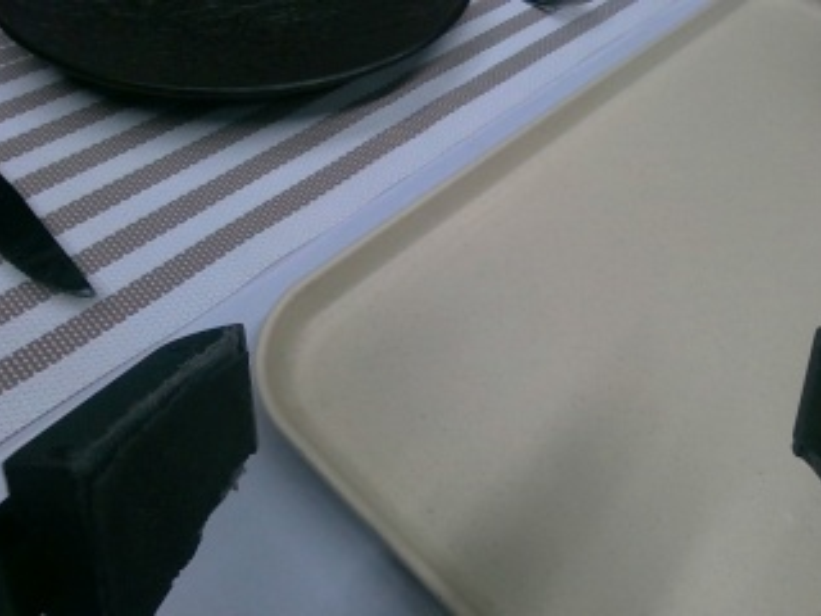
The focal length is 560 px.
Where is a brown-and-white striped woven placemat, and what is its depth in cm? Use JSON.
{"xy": [180, 193], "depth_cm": 20.0}
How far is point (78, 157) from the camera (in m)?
0.20
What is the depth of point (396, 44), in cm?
22.9
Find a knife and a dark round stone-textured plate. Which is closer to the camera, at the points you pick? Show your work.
Knife: pixel (1, 211), depth ≈ 18.4 cm
Dark round stone-textured plate: pixel (168, 47), depth ≈ 22.9 cm
Compare the depths: 18.4 < 22.9
Answer: knife
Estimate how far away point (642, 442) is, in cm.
16.0
